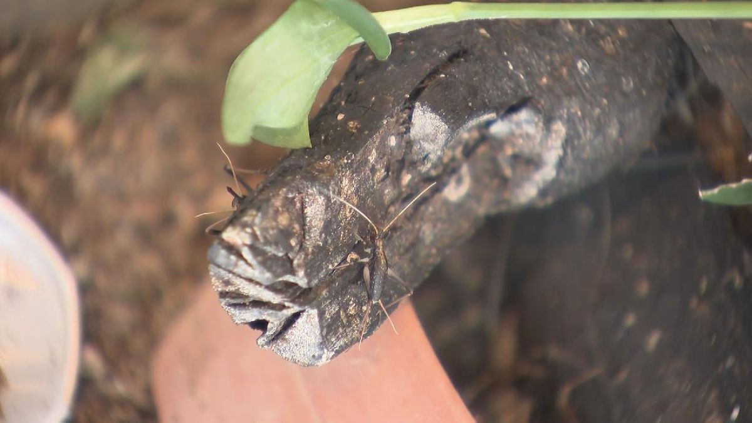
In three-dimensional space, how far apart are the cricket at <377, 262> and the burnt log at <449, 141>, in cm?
1.8 cm
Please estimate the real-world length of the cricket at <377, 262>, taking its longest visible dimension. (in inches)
0.8 in
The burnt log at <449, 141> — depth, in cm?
11.8 cm
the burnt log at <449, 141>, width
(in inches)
1.1 in
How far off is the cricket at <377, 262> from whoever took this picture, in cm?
11.8 cm
